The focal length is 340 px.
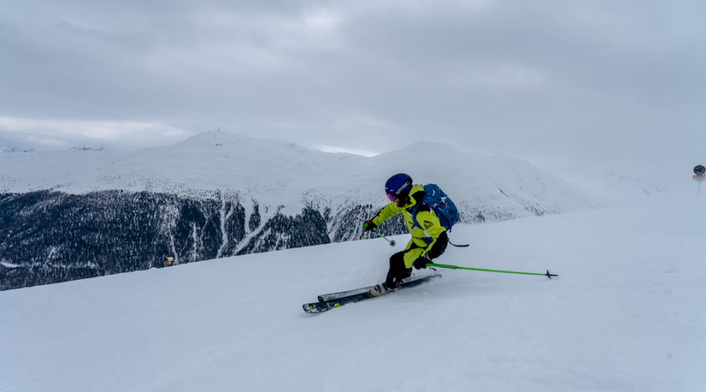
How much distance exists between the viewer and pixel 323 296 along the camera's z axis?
28.2 ft

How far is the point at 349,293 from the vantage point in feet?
29.8

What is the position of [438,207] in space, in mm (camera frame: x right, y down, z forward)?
(2161, 288, 8523)

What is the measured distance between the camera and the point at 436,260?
12.4 metres

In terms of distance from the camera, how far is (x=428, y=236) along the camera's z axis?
8.73m

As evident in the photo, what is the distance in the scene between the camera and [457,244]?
46.9 feet

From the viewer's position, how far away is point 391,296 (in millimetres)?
8461

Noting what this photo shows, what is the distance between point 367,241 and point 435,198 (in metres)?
8.94

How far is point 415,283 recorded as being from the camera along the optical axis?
31.3ft

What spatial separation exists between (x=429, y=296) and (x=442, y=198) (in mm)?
2488

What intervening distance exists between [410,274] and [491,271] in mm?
2179

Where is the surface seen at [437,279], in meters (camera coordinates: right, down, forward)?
(2.45, 2.43, 9.82)

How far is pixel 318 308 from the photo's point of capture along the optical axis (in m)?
8.25

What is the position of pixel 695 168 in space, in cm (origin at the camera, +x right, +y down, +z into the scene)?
(2203, -174, 2178)

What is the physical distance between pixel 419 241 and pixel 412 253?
39 centimetres

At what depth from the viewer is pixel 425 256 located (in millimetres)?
7719
